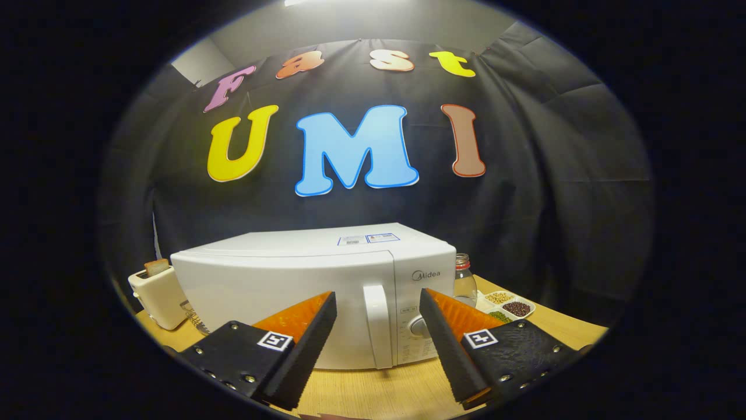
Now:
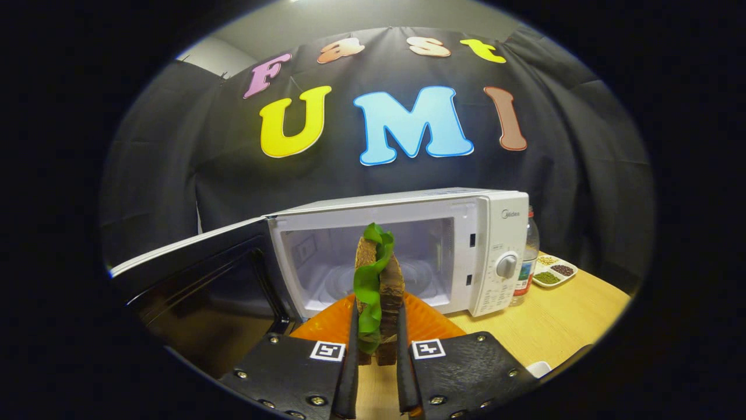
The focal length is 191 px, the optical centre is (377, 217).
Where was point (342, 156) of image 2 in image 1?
[280, 183]
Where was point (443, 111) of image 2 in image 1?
[389, 135]
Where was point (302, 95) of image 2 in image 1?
[250, 115]
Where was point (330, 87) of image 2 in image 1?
[277, 107]
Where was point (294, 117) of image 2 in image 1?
[239, 138]
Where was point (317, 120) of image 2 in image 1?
[258, 143]
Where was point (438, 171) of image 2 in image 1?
[378, 203]
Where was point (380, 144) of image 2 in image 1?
[316, 173]
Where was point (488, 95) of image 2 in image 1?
[446, 114]
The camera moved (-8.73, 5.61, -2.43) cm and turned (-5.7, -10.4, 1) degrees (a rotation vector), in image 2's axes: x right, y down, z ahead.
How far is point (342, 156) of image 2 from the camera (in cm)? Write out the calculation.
Same point in image 1: (280, 183)
Lens distortion: too large to triangulate
Depth ≈ 54.4 cm
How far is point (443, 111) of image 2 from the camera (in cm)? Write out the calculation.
Same point in image 1: (389, 135)
Lens distortion: too large to triangulate
Depth ≈ 47.9 cm
